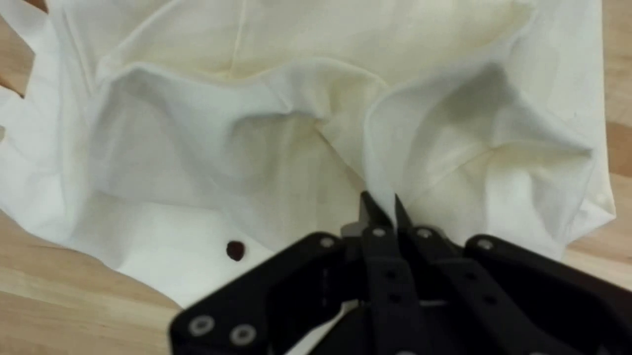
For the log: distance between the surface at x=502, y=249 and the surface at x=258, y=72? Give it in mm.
148 mm
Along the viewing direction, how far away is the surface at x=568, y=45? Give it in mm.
181 mm.
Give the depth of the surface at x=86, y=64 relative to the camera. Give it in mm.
Roughly 203 mm from the viewpoint.
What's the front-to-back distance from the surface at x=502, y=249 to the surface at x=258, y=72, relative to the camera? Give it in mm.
I'd say 83 mm.
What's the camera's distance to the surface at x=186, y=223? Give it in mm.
Close to 248 mm.
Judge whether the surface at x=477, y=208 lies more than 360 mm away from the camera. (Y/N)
N
